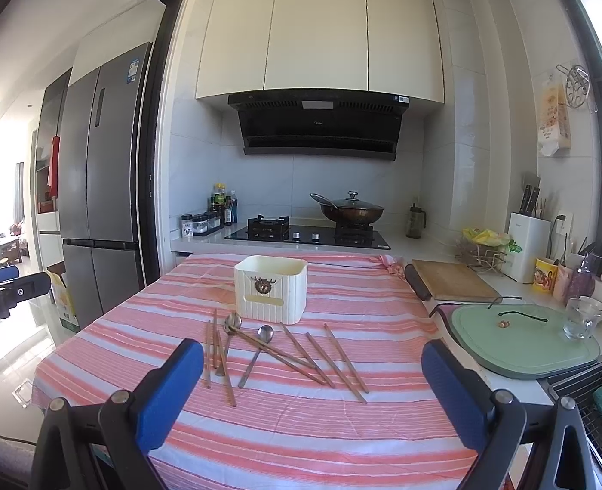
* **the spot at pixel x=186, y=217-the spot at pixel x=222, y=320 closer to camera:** spot at pixel x=222, y=320
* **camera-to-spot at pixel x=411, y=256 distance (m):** 1.022
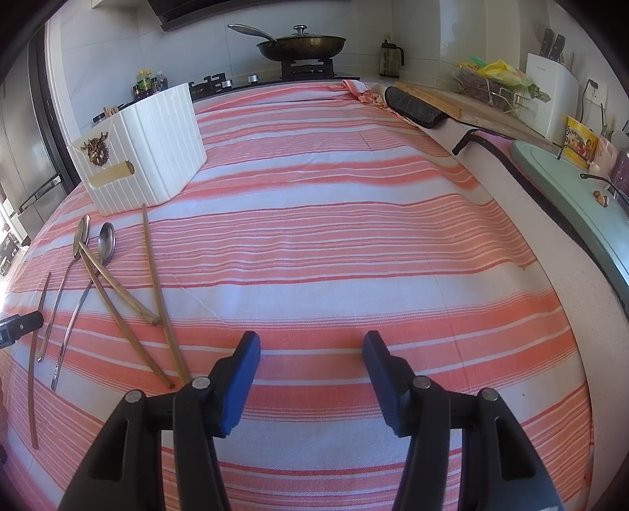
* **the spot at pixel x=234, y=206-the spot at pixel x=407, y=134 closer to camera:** spot at pixel x=234, y=206
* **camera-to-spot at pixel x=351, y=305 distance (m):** 0.139
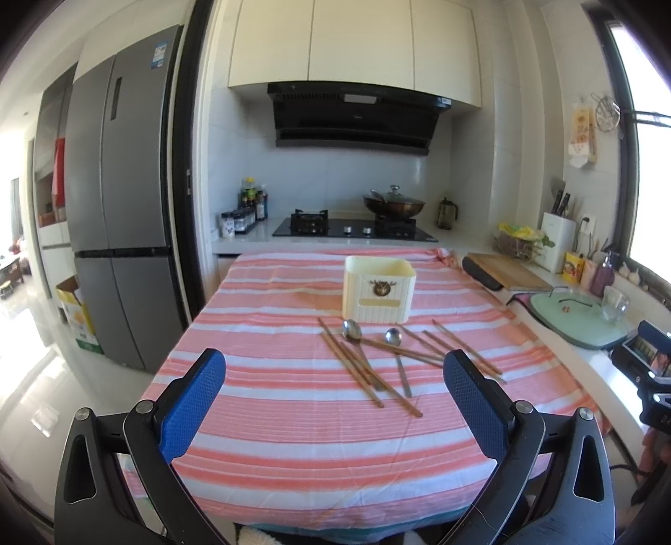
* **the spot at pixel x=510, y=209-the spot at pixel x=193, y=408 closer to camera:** spot at pixel x=193, y=408
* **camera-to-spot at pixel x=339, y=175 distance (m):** 1.479
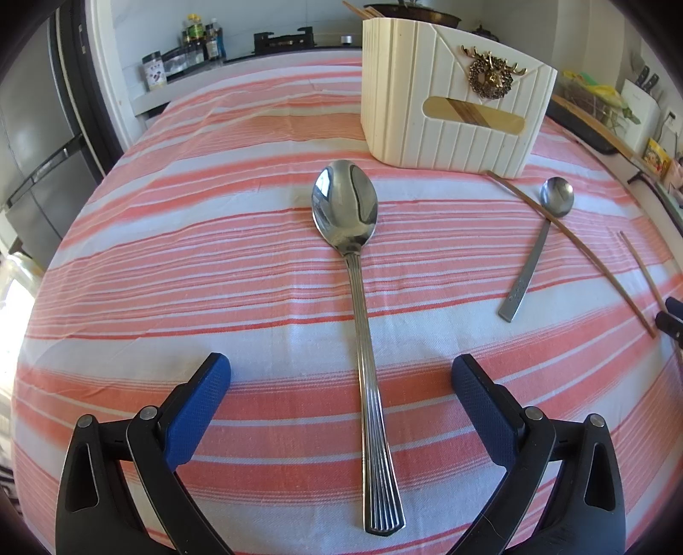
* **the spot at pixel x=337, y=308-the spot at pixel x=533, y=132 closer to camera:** spot at pixel x=337, y=308
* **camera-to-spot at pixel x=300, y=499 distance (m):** 0.077
